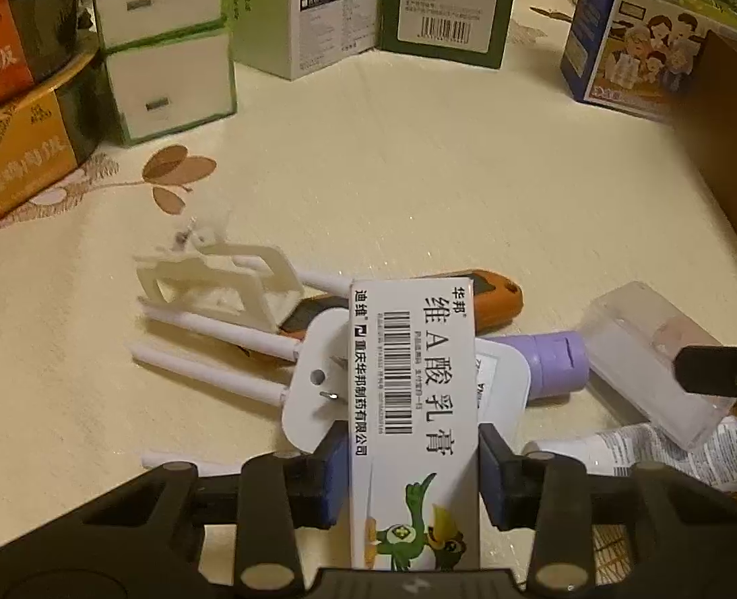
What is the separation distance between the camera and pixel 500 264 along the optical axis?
0.28 metres

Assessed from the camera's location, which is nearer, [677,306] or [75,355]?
[75,355]

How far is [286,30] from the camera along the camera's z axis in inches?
15.40

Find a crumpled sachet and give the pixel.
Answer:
(665, 456)

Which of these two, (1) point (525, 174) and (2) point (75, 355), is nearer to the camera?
(2) point (75, 355)

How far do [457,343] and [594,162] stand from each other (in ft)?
0.97

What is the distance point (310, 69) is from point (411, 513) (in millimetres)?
416

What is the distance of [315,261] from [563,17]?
2.053ft

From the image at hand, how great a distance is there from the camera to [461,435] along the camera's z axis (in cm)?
13.7

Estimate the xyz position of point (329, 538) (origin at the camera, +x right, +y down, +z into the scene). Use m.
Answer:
(-0.017, 0.091, 0.177)

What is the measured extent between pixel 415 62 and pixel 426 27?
4.1 cm

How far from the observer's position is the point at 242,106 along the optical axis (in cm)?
39.5

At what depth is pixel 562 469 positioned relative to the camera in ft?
0.30

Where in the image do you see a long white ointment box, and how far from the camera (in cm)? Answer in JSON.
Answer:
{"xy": [413, 395], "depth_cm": 14.2}

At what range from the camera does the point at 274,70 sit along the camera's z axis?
43.0 centimetres

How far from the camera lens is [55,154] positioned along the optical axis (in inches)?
12.34

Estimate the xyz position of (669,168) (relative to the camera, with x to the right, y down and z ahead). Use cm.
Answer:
(26.0, -11.8, 37.2)

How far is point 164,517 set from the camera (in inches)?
2.98

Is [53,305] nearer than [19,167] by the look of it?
Yes
